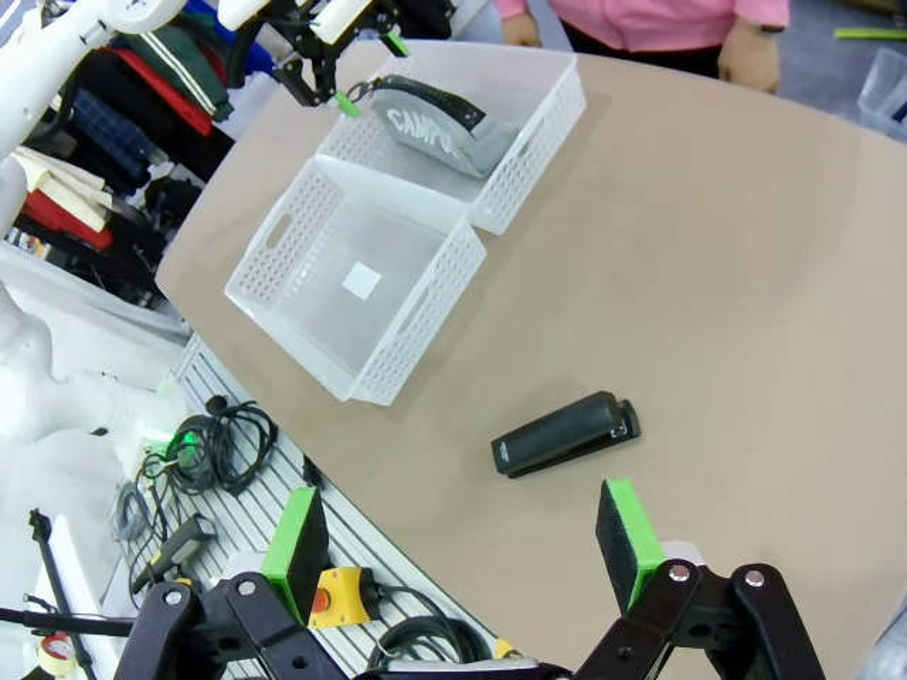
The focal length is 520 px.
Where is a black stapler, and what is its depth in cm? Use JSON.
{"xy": [567, 432], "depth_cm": 38.1}
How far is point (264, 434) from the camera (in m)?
0.797
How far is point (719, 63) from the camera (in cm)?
55.2
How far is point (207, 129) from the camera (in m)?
1.658
